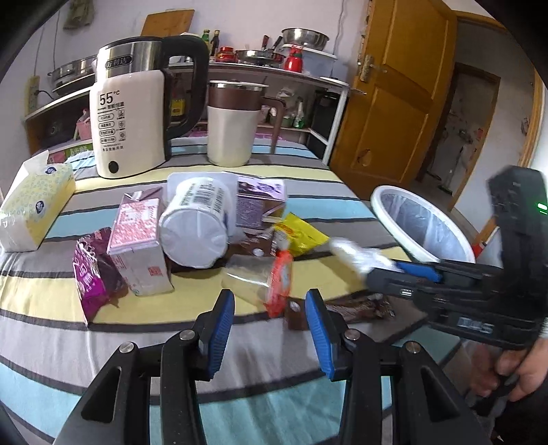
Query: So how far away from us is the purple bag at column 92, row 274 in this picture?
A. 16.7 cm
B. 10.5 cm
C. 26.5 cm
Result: B
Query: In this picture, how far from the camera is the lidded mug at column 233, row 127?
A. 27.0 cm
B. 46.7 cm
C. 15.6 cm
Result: A
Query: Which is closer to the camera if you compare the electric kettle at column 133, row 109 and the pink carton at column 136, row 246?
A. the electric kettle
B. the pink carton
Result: B
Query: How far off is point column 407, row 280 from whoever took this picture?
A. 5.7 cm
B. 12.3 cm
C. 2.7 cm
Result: B
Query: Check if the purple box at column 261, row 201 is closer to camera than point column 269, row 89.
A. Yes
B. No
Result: A
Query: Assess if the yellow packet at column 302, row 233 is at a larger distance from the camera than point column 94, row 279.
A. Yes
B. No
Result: A
